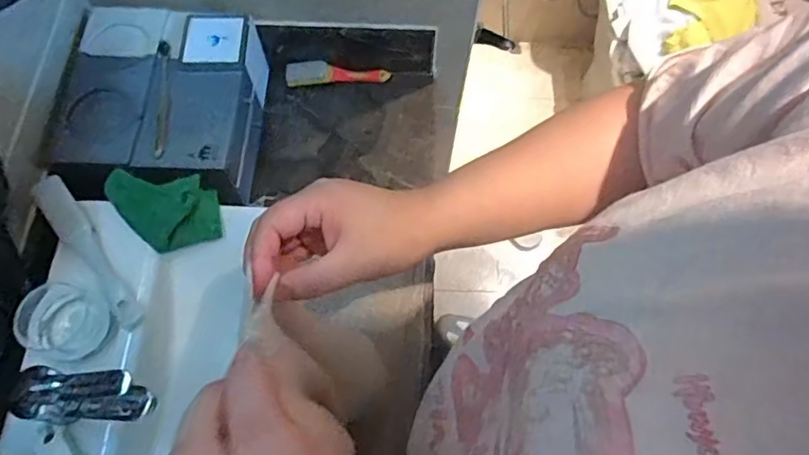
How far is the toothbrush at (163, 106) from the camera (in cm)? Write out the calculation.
Opposite edges: (164, 40), (161, 157)
Real size across the line of sight ≈ 15.5 cm
Size in the image = √((164 - 161)² + (157 - 40)²) = 117 px
Focal length ≈ 580 px
Distance from the camera = focal length × real size / size in the image = 580 × 15.5 / 117 = 76.8 cm
